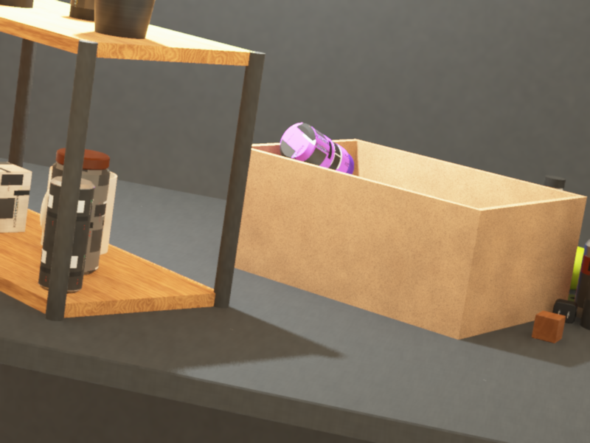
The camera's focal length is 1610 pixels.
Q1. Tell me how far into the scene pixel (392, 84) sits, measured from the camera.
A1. About 9.3 ft

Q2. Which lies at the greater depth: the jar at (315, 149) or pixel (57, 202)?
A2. The jar at (315, 149)

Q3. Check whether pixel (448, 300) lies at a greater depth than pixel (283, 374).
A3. Yes

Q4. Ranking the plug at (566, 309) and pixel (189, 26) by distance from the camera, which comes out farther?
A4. Pixel (189, 26)

